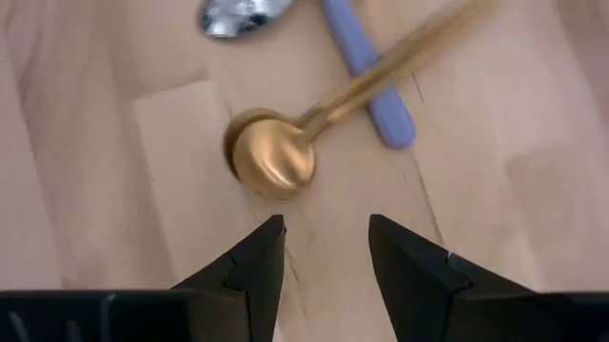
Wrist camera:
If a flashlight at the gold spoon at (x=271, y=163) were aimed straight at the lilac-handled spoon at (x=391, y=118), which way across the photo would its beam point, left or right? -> right
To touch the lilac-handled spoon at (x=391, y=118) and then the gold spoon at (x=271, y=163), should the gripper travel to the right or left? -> left
